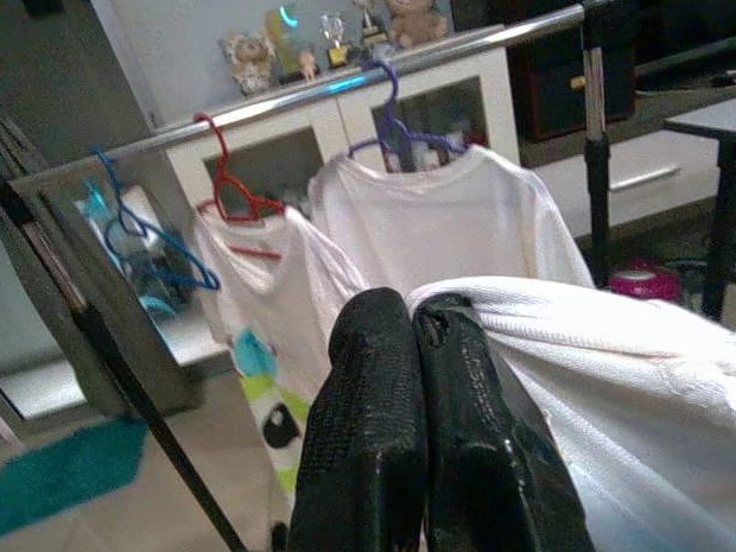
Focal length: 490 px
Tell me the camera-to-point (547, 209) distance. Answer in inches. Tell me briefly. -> The distance from the camera to point (547, 209) is 20.2 inches.
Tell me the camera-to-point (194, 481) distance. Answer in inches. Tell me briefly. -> The distance from the camera to point (194, 481) is 28.4 inches.
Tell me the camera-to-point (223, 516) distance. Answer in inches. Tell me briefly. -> The distance from the camera to point (223, 516) is 30.0 inches.
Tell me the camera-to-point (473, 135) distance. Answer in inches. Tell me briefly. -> The distance from the camera to point (473, 135) is 39.5 inches.
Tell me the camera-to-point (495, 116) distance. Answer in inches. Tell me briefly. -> The distance from the camera to point (495, 116) is 38.8 inches.
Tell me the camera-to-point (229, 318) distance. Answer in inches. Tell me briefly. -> The distance from the camera to point (229, 318) is 26.7 inches.
